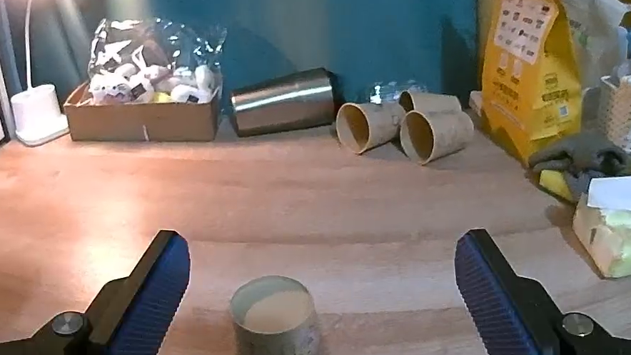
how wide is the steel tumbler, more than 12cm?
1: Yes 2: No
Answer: 2
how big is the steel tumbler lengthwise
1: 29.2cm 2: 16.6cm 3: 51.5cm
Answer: 2
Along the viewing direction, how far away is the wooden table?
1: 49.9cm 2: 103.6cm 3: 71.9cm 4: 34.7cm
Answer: 1
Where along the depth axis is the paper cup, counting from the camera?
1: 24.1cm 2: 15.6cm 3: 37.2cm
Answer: 1
